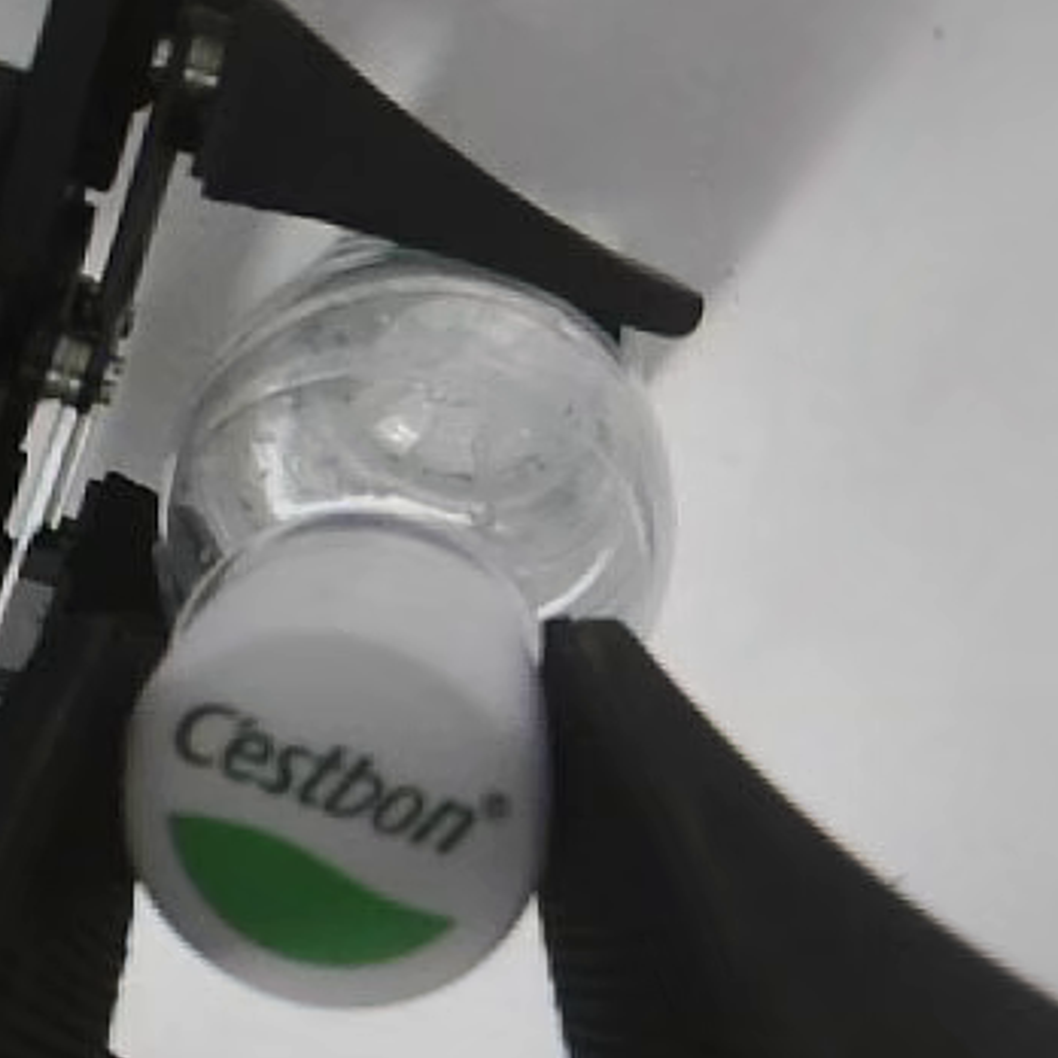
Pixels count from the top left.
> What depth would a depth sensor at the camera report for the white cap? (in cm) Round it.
10 cm.
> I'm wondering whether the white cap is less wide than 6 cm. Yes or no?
Yes.
